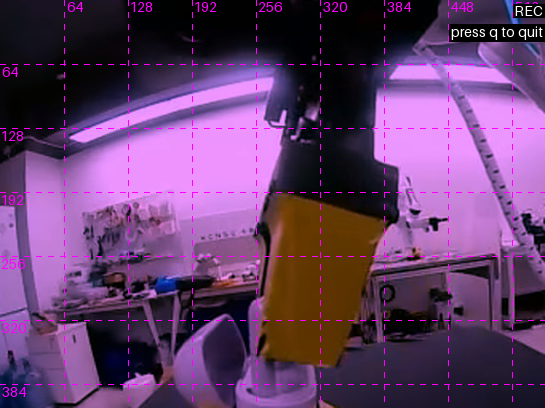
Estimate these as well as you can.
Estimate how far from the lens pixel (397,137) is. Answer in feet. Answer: 10.4 ft
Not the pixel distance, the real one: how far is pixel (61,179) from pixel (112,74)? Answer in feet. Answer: 4.7 ft
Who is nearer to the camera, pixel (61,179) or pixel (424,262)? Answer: Pixel (424,262)
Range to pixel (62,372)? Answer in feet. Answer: 6.5 ft
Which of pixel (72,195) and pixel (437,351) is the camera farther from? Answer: Pixel (72,195)
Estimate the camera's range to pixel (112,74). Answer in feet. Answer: 10.3 ft
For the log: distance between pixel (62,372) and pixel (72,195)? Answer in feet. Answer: 7.2 ft
